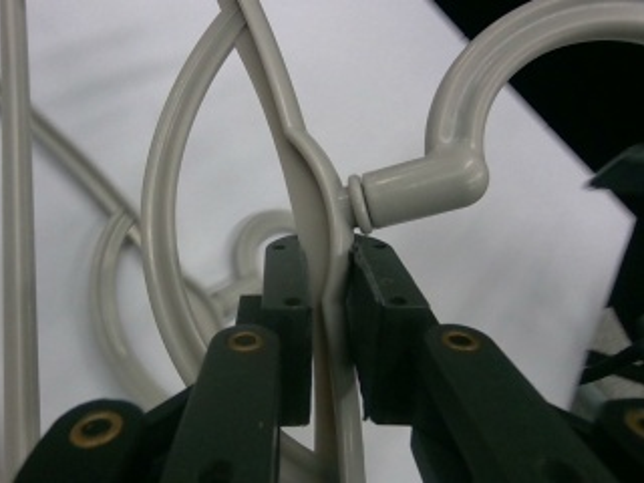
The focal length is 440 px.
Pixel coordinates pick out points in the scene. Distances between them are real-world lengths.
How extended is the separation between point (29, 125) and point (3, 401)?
122mm

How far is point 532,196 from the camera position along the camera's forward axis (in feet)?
1.334

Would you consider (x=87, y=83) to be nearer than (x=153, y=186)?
No

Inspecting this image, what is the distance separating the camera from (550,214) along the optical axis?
0.409 metres

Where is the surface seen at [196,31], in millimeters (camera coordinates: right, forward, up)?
(-83, 280, 138)

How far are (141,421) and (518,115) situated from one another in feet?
1.591

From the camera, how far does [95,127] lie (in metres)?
0.214

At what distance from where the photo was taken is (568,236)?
408 mm

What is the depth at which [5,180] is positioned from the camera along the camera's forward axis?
0.179 m

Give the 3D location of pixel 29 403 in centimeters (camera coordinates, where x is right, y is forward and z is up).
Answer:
(-10.8, 15.3, -6.0)

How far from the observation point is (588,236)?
427 mm

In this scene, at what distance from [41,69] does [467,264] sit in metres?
0.289

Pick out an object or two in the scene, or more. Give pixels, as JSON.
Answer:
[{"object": "pale plastic hanger", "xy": [306, 192]}]

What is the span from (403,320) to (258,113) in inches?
9.17

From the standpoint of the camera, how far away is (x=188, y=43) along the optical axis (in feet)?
0.893

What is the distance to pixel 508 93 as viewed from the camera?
18.34 inches

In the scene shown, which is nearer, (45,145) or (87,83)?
(45,145)

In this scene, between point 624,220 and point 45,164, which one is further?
point 624,220
